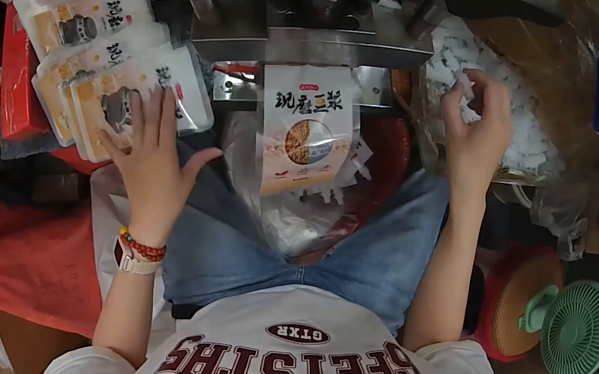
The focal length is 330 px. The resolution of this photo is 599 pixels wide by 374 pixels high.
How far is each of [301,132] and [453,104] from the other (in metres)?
0.159

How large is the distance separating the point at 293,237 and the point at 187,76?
0.319m

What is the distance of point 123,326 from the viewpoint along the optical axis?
1.044 ft

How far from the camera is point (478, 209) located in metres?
0.296

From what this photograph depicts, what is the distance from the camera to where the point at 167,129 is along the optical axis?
33.8 cm

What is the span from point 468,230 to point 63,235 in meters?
0.845

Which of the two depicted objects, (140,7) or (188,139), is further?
(188,139)

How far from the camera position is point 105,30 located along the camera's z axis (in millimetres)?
329

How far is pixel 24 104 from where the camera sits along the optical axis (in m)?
0.297

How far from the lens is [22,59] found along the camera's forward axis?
29.6 centimetres

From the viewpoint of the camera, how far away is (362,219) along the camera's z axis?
0.595 meters

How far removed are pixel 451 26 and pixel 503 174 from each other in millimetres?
186

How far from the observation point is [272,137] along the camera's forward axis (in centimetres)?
33.6

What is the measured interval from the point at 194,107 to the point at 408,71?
0.271 metres

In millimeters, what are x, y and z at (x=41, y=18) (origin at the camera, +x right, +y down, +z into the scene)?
(-318, -218, 278)

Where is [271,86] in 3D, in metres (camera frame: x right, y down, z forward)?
(-0.027, -0.105, 0.332)

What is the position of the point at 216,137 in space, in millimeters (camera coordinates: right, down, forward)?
(-154, -93, 599)

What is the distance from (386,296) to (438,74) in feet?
1.131

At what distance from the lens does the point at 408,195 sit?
22.21 inches
